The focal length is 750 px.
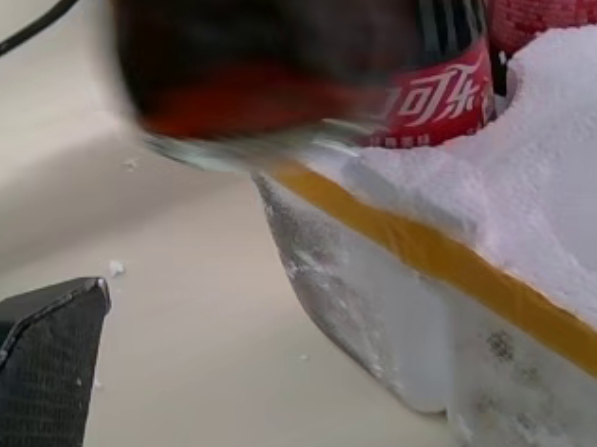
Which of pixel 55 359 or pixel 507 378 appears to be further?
pixel 507 378

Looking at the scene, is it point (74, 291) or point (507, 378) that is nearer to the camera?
point (74, 291)

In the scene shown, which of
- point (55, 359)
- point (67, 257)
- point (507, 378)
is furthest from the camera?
point (67, 257)

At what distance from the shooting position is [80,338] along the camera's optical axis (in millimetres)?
88

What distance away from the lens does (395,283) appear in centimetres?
21.1

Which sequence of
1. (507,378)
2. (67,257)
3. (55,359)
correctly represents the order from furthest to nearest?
1. (67,257)
2. (507,378)
3. (55,359)

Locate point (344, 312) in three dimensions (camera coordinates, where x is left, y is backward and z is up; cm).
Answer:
(-1.5, -25.1, -3.0)

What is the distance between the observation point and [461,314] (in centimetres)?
19.3

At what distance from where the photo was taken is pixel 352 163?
0.657 ft

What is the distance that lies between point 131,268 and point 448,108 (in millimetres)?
183

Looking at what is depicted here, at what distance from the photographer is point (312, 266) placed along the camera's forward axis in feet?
0.820

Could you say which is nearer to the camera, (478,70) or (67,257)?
(478,70)

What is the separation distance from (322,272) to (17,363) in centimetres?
18.1

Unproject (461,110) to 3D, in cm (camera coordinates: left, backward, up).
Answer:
(-4.6, -21.6, 3.2)

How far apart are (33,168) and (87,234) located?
76 millimetres

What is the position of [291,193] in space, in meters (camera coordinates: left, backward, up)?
(0.002, -0.226, 0.009)

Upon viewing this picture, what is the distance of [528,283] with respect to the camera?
16.6cm

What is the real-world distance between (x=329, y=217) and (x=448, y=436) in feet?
0.311

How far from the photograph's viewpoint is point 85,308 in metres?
0.090

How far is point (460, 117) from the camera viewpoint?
0.713ft

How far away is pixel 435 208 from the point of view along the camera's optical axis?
0.590ft

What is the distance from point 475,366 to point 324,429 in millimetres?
81

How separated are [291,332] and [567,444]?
13.2 cm
